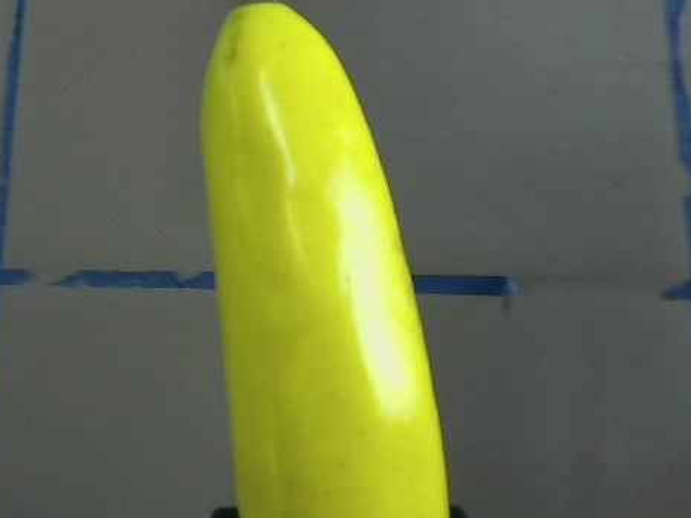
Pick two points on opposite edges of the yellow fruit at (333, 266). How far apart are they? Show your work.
Physical size ≈ 3.7 cm
Edges: (216, 278), (404, 259)
Size in pixels = √((404 − 216)² + (278 − 259)²) = 189 px
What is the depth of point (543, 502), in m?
0.325
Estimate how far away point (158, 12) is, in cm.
44.0
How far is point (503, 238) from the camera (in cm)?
35.5
